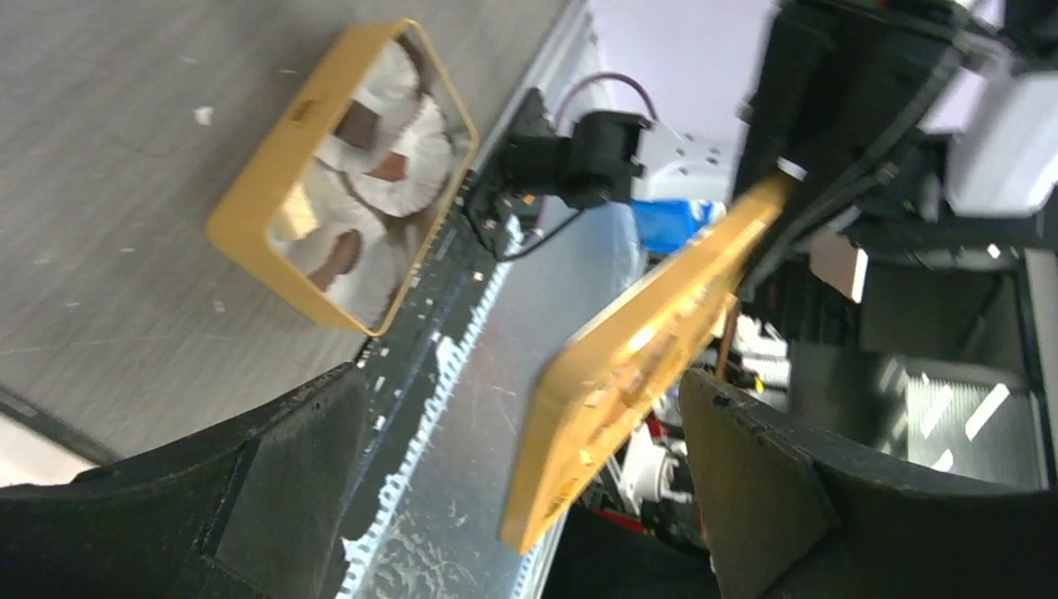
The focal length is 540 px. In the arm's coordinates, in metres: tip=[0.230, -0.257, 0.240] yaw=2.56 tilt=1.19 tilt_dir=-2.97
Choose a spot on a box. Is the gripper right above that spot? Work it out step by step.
Box: pixel (332, 246)
Where the gripper would land: (519, 367)
Gap right in the image ≈ 0.120 m, ignoring height (the point only appears left of the landing spot because of the viewpoint)
Gap up in the image ≈ 0.016 m
Image right, in the arm's axes = (cos(yaw), sin(yaw)) = (cos(2.56), sin(2.56)) = (-0.836, 0.549)
Image up, in the arm's axes = (-sin(yaw), cos(yaw)) = (-0.549, -0.836)
Move = gap right · image right + gap up · image up = 0.120 · (-0.836, 0.549) + 0.016 · (-0.549, -0.836) = (-0.109, 0.053) m
Target = tip + move = (0.230, -0.257) + (-0.109, 0.053) = (0.121, -0.204) m
Distance to move = √((-0.109)² + 0.053²) = 0.121 m
Lined up (within 0.02 m)? 0.121 ≥ 0.02, so no
